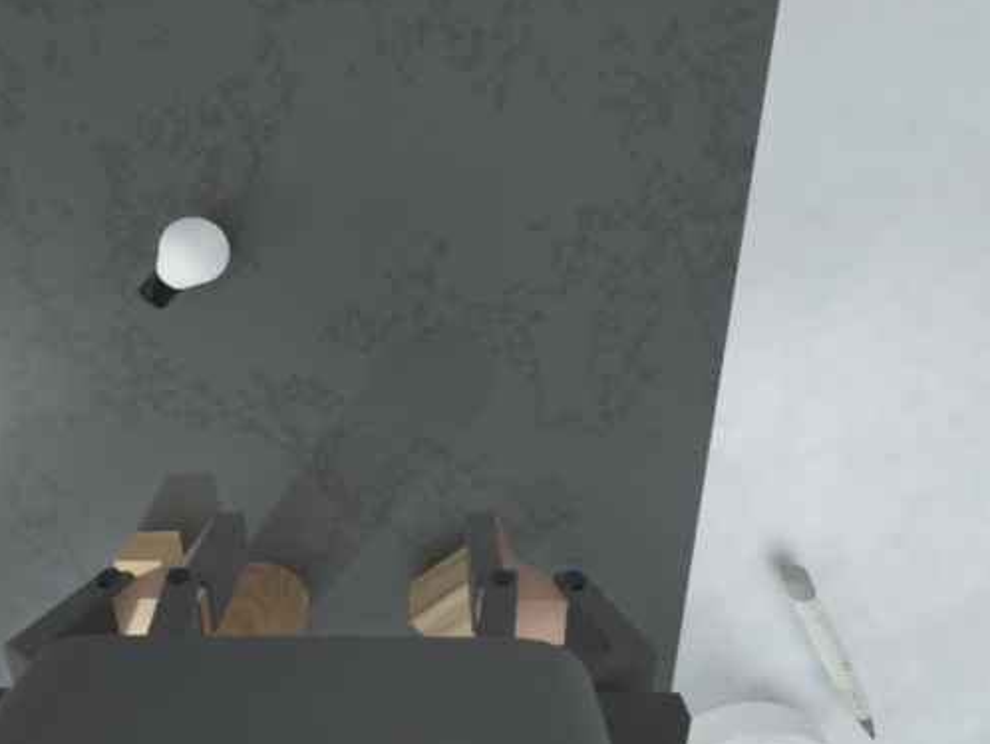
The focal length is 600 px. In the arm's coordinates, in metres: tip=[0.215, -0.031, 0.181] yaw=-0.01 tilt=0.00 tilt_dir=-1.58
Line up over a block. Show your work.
Block: pixel (442, 599)
Where the gripper would land: (386, 374)
Offset right in the image ≈ 0.024 m
Offset up in the image ≈ -0.097 m
Image right, in the arm's axes = (cos(yaw), sin(yaw)) = (cos(-0.01), sin(-0.01)) = (1.000, -0.010)
Image up, in the arm's axes = (-sin(yaw), cos(yaw)) = (0.010, 1.000)
Move = offset right · image right + offset up · image up = 0.024 · (1.000, -0.010) + (-0.097) · (0.010, 1.000) = (0.023, -0.097) m
Target = tip + move = (0.215, -0.031) + (0.023, -0.097) = (0.238, -0.128) m
Distance to move = √(0.023² + (-0.097)²) = 0.100 m
Lined up to begin with (within 0.02 m)? 0.100 ≥ 0.02, so no
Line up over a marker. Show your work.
Marker: pixel (827, 645)
Where the gripper would land: (386, 374)
Offset right in the image ≈ 0.207 m
Offset up in the image ≈ -0.134 m
Image right, in the arm's axes = (cos(yaw), sin(yaw)) = (cos(-0.01), sin(-0.01)) = (1.000, -0.010)
Image up, in the arm's axes = (-sin(yaw), cos(yaw)) = (0.010, 1.000)
Move = offset right · image right + offset up · image up = 0.207 · (1.000, -0.010) + (-0.134) · (0.010, 1.000) = (0.206, -0.136) m
Target = tip + move = (0.215, -0.031) + (0.206, -0.136) = (0.421, -0.167) m
Distance to move = √(0.206² + (-0.136)²) = 0.247 m
Lined up to begin with (within 0.02 m)? 0.247 ≥ 0.02, so no
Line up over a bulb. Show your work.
Bulb: pixel (185, 259)
Where the gripper would land: (386, 374)
Offset right in the image ≈ -0.070 m
Offset up in the image ≈ 0.054 m
Image right, in the arm's axes = (cos(yaw), sin(yaw)) = (cos(-0.01), sin(-0.01)) = (1.000, -0.010)
Image up, in the arm's axes = (-sin(yaw), cos(yaw)) = (0.010, 1.000)
Move = offset right · image right + offset up · image up = -0.070 · (1.000, -0.010) + 0.054 · (0.010, 1.000) = (-0.069, 0.055) m
Target = tip + move = (0.215, -0.031) + (-0.069, 0.055) = (0.146, 0.024) m
Distance to move = √((-0.069)² + 0.055²) = 0.088 m
Lined up to begin with (within 0.02 m)? 0.088 ≥ 0.02, so no
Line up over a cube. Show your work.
Cube: pixel (150, 552)
Where the gripper would land: (386, 374)
Offset right in the image ≈ -0.107 m
Offset up in the image ≈ -0.080 m
Image right, in the arm's axes = (cos(yaw), sin(yaw)) = (cos(-0.01), sin(-0.01)) = (1.000, -0.010)
Image up, in the arm's axes = (-sin(yaw), cos(yaw)) = (0.010, 1.000)
Move = offset right · image right + offset up · image up = -0.107 · (1.000, -0.010) + (-0.080) · (0.010, 1.000) = (-0.108, -0.079) m
Target = tip + move = (0.215, -0.031) + (-0.108, -0.079) = (0.107, -0.110) m
Distance to move = √((-0.108)² + (-0.079)²) = 0.134 m
Lined up to begin with (within 0.02 m)? 0.134 ≥ 0.02, so no
